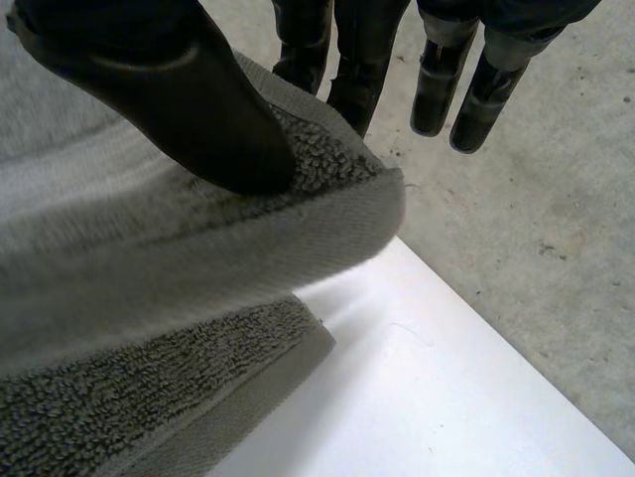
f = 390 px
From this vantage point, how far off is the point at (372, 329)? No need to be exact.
32cm
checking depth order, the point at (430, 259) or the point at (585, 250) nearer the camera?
The point at (585, 250)
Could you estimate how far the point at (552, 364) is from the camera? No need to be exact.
44cm
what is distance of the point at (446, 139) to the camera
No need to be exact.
47cm
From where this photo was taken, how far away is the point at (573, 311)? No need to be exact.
42cm
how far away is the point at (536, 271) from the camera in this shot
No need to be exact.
43cm
